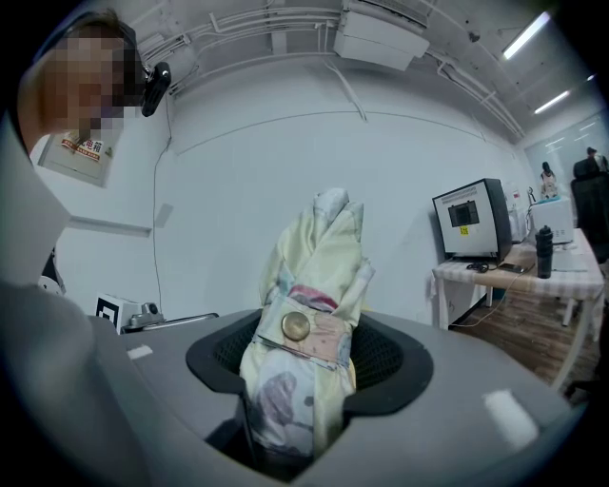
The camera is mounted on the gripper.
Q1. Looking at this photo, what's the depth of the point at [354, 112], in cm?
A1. Around 95.1 cm.

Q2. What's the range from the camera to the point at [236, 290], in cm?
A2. Estimated at 85.0 cm.

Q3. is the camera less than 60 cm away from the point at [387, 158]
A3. No

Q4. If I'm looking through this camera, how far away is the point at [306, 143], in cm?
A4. 92.0 cm.

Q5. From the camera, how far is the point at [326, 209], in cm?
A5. That's 11.2 cm.

